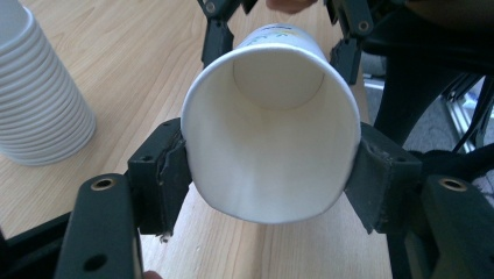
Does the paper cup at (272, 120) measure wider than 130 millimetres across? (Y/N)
N.
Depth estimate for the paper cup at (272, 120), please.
~14.4 centimetres.
